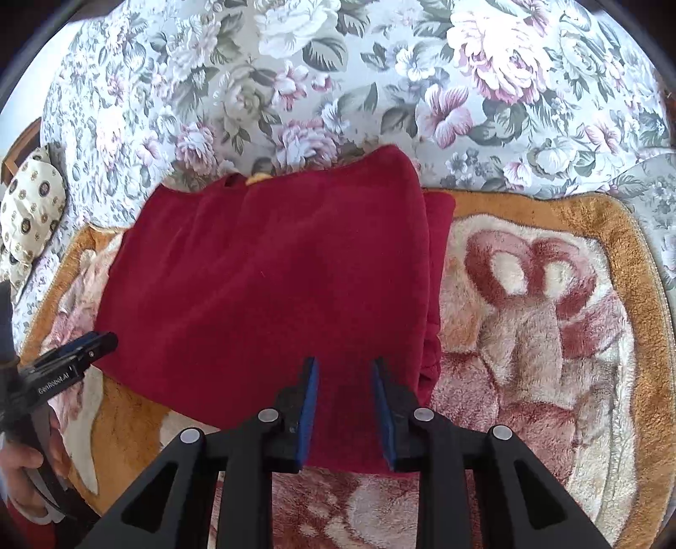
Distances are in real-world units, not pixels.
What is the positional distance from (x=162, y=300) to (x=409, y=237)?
21.7cm

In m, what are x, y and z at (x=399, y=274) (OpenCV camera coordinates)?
(0.035, -0.015, 0.151)

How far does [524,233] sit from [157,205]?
1.360 ft

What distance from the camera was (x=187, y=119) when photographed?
0.769ft

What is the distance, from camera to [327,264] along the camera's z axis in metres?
0.168

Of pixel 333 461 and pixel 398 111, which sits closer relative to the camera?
pixel 333 461

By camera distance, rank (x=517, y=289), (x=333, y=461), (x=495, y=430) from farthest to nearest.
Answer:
(x=517, y=289), (x=333, y=461), (x=495, y=430)

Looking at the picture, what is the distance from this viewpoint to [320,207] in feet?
0.649

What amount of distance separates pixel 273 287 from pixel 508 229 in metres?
0.214

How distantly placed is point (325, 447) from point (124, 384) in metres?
0.202

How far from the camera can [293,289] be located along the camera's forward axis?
0.168 meters

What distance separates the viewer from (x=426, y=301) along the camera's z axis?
0.462 ft

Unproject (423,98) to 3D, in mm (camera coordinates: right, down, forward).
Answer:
(81, -195, 187)

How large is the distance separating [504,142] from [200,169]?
1.206 ft

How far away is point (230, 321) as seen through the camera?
0.170m

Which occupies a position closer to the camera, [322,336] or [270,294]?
[322,336]

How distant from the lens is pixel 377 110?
0.207 m

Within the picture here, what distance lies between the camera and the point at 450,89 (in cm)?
17.3

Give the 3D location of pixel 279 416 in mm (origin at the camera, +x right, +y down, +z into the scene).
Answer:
(-19, 37, 76)

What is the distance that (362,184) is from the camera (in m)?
0.202

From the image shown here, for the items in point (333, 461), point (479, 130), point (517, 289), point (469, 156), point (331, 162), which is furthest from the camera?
point (331, 162)

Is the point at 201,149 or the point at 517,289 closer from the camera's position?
the point at 517,289

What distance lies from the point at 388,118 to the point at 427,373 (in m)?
0.233
